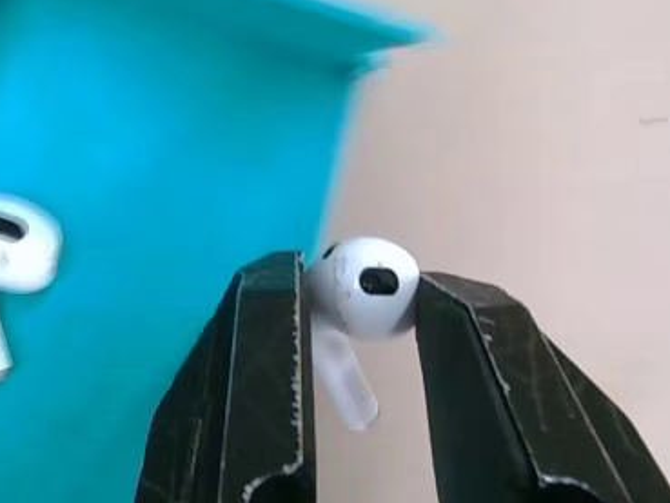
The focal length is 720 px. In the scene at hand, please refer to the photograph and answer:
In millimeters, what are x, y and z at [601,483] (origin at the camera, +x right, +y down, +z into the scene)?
(23, 20, 63)

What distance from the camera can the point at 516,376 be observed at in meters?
0.072

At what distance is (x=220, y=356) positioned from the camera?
71mm

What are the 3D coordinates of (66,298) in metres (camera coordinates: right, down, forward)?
(-0.048, 0.008, 0.126)

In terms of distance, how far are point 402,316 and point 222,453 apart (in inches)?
1.68

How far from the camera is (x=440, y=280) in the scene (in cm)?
9.6

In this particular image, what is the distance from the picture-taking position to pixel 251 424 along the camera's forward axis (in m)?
0.063

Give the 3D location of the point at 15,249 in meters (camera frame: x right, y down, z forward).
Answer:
(-0.053, 0.000, 0.118)

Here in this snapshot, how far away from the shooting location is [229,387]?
0.067 metres

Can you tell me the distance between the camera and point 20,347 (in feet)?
0.407

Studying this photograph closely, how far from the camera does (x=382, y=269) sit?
0.099 metres

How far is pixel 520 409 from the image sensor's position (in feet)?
0.223

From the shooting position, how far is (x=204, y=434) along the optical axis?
6.3 centimetres
